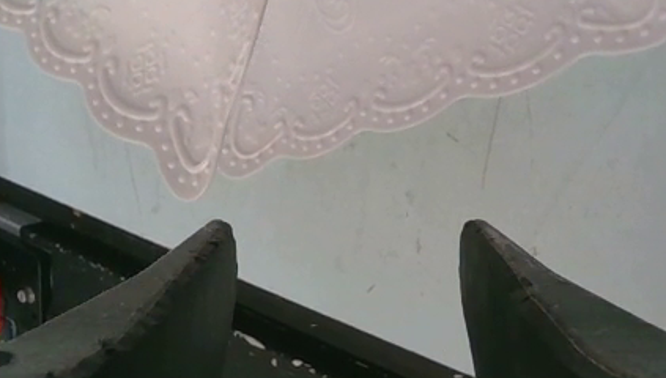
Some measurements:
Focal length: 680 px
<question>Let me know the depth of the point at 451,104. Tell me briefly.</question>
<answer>Looks like 31.4 cm.</answer>
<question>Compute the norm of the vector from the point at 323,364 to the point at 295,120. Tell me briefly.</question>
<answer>Best guess: 14.1 cm.</answer>
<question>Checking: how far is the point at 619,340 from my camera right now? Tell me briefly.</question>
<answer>Approximately 8.1 cm.</answer>
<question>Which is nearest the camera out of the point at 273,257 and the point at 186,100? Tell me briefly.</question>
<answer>Pretty sure it's the point at 186,100.</answer>
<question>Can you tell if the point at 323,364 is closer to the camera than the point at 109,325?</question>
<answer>No</answer>
